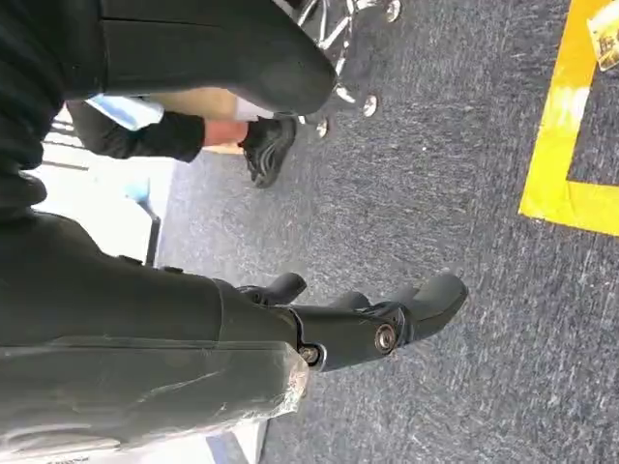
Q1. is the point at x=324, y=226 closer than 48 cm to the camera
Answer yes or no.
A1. no

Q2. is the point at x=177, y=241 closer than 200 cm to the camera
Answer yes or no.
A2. no

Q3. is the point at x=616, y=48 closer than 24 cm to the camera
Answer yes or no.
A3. no

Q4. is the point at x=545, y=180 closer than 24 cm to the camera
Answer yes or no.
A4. no

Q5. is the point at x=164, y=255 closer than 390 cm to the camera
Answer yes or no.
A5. yes

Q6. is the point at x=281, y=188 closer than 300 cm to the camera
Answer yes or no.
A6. yes

